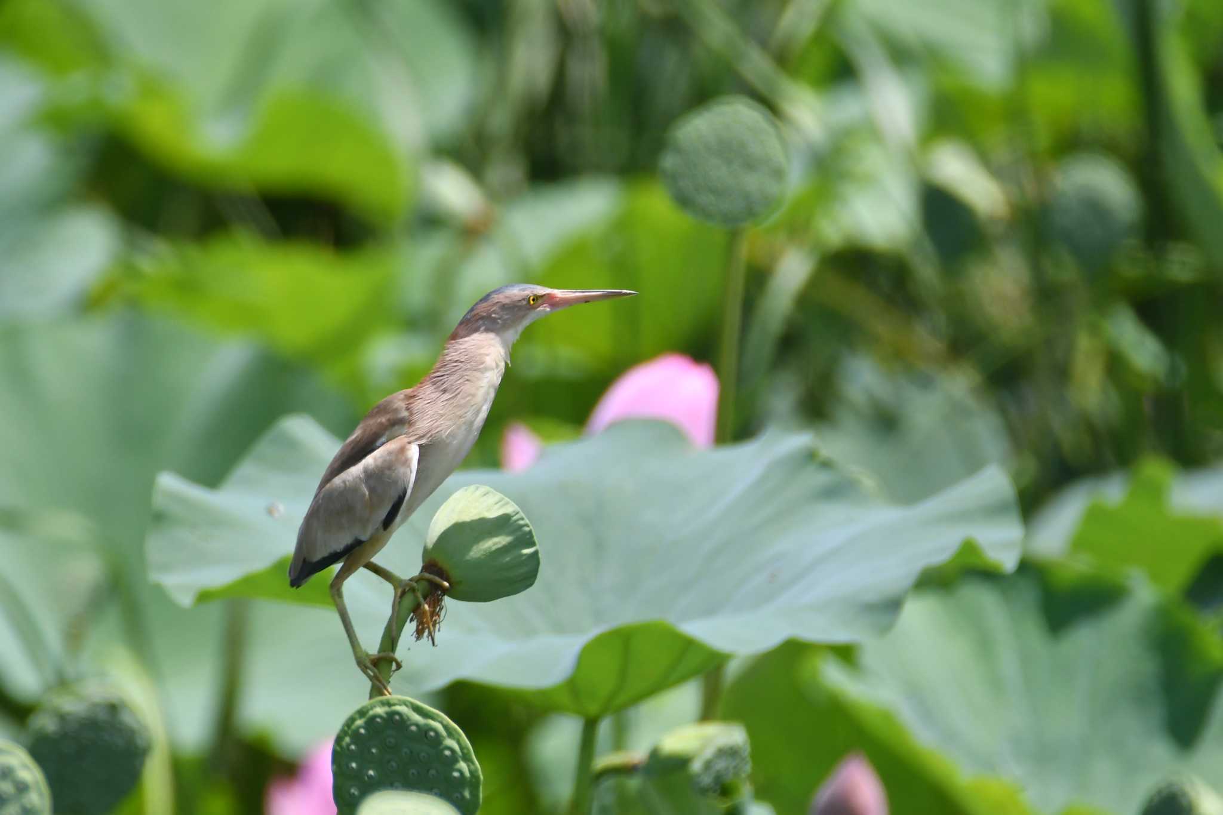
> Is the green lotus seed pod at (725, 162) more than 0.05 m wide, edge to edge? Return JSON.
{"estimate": true}
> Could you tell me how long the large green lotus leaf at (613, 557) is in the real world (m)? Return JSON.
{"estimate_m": 0.65}
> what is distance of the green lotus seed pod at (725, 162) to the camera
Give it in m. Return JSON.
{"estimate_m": 1.55}
